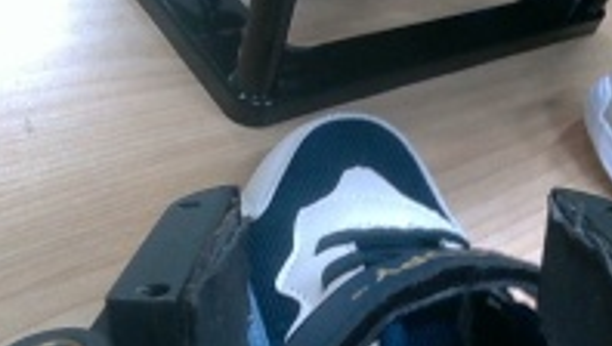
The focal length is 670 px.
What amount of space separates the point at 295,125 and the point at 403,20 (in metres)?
0.12

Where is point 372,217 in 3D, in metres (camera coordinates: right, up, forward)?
(0.020, -0.013, 0.194)

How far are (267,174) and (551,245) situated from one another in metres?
0.12

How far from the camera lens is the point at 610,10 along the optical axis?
0.45m

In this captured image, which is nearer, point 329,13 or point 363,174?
point 363,174

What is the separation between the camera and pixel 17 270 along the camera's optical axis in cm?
21.6

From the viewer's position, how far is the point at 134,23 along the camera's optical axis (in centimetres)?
31.4

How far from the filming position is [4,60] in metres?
0.28

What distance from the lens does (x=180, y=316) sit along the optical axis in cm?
7.7

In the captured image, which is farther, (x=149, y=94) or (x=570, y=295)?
(x=149, y=94)

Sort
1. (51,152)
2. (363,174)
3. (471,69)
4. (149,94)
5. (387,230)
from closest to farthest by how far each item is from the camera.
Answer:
(387,230)
(363,174)
(51,152)
(149,94)
(471,69)

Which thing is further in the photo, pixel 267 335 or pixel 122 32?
pixel 122 32

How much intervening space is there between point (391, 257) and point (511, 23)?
0.838 feet

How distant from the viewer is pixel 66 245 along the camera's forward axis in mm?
227

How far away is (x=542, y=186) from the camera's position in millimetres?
308

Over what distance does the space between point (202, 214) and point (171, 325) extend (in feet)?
0.09

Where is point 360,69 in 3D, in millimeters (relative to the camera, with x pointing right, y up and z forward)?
(25, 47, 313)

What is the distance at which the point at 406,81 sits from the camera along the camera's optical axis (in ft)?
1.08

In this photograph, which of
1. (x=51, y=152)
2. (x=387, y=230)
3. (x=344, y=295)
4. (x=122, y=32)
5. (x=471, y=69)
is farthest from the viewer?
(x=471, y=69)

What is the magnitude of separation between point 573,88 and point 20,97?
0.28 m

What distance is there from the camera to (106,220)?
237mm

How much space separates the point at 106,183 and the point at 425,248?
0.12m

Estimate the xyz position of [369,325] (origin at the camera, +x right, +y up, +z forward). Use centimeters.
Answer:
(1.2, -2.9, 12.6)
